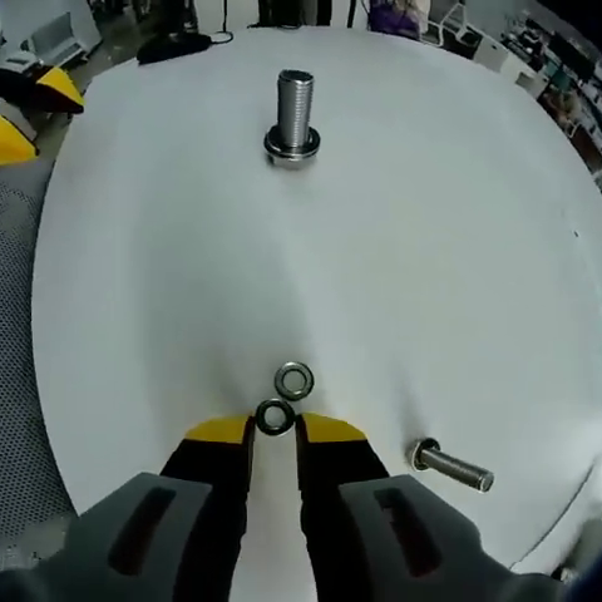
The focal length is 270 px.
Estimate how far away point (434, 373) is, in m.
0.126
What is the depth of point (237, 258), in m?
0.147
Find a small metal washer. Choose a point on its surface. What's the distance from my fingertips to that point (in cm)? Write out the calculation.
Where the fingertips would meet: at (285, 408), depth ≈ 12.8 cm
Small metal washer: at (292, 366), depth ≈ 13.1 cm
Ahead = object depth - fingertip depth = 13.1 - 12.8 = 0.3 cm
Right of the fingertips ≈ 0.4 cm
Down from the fingertips ≈ -2.2 cm
Distance = √(ahead² + right² + down²) = √(0.3² + 0.4² + (-2.2)²) = 2.3 cm
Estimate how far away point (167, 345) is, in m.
0.135
